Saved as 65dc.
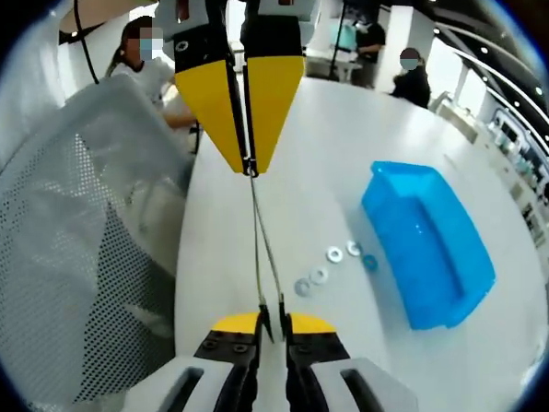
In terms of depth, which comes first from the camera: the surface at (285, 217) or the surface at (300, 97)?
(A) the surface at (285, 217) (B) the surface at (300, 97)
A
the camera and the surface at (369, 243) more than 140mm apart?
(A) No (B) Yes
B
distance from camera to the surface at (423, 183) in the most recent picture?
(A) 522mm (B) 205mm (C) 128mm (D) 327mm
B
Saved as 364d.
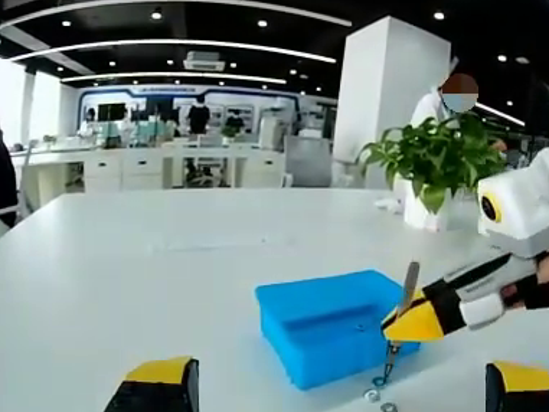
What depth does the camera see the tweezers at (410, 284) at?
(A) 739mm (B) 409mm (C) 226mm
C
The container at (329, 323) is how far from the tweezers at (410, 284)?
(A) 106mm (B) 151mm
B
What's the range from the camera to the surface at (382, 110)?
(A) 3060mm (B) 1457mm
A
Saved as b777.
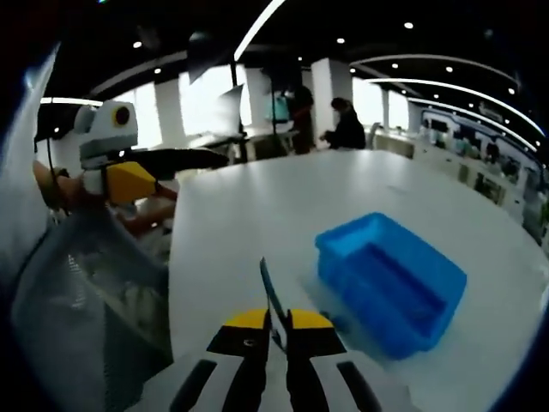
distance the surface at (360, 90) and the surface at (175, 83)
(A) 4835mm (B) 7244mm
A
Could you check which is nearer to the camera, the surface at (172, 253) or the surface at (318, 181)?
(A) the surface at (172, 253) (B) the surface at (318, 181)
A
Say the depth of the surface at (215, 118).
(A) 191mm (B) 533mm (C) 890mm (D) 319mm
C
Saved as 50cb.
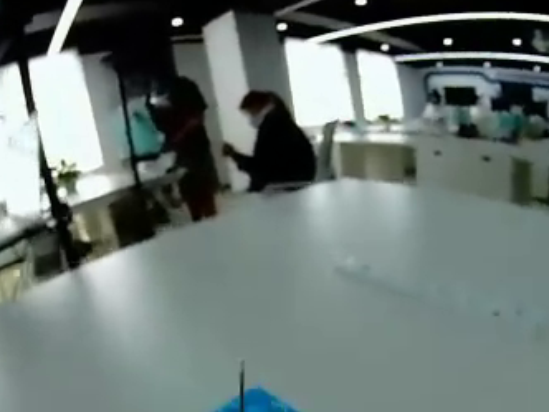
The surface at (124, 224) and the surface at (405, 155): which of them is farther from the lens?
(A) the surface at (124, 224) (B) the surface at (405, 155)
B
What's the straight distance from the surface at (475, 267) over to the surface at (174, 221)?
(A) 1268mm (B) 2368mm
B
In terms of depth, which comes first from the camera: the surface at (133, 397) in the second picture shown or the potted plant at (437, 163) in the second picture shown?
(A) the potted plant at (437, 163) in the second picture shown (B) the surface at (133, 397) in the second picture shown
B
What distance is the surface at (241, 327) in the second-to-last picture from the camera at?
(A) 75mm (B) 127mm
A
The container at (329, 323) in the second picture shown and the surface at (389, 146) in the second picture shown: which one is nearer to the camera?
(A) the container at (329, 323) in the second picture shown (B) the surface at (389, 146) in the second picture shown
A
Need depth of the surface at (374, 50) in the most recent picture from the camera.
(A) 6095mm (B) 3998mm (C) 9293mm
A
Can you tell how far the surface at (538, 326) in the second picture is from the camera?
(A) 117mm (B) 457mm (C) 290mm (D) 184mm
C
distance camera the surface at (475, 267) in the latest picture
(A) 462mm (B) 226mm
A
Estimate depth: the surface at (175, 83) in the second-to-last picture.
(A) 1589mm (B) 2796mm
B
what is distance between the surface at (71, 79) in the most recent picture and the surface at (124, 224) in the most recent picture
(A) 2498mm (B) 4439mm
A
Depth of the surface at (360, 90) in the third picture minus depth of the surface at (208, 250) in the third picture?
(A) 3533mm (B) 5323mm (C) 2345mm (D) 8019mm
A
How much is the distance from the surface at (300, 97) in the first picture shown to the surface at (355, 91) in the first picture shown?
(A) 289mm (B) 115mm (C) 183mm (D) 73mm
A
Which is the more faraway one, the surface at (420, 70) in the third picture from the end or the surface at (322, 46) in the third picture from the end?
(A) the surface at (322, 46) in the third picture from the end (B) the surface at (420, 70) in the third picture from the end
A
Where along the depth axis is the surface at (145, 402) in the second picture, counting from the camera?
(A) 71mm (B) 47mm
A
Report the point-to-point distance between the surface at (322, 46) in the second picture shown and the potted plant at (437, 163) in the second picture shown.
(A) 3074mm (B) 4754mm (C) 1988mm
B
